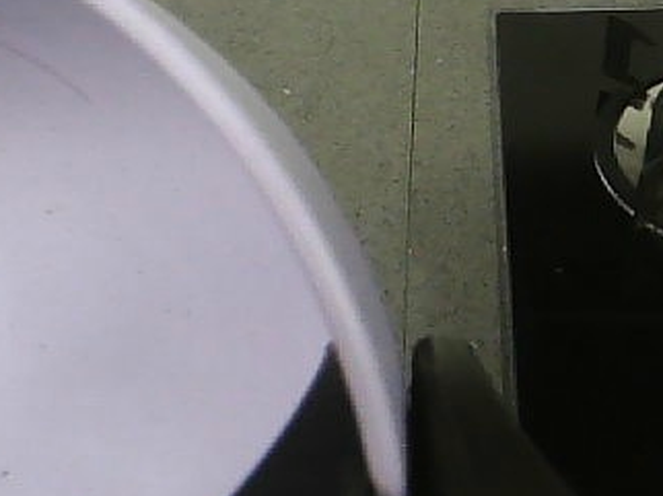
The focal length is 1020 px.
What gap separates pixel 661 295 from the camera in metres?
0.542

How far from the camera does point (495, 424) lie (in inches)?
3.79

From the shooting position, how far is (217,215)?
0.466ft

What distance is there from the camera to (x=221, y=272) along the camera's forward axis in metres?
0.146

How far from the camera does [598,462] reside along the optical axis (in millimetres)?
481

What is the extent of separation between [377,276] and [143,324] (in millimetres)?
428

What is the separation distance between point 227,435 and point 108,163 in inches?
1.69

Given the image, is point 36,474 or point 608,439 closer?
point 36,474

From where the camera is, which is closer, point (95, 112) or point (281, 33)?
point (95, 112)

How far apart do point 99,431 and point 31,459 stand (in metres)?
0.013

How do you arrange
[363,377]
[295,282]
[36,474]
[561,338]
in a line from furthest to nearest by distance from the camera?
[561,338]
[36,474]
[295,282]
[363,377]

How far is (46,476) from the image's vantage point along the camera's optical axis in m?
0.167

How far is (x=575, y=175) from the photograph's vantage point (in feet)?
1.999

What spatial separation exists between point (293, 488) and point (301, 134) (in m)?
0.590

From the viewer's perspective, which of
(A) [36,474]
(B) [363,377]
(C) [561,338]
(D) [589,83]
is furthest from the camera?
(D) [589,83]

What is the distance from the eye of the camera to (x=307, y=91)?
0.700 meters

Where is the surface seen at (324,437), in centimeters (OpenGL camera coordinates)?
(0.0, -1.7, -9.4)

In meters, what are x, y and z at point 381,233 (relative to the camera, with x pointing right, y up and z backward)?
(0.030, 0.008, -0.601)

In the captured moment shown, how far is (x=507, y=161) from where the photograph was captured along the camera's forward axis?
24.66 inches

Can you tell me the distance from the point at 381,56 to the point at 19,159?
58.3cm

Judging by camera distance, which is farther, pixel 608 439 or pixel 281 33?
pixel 281 33

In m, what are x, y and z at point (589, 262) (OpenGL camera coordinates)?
(0.144, -0.008, -0.562)

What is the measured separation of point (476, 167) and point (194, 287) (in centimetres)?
49.5
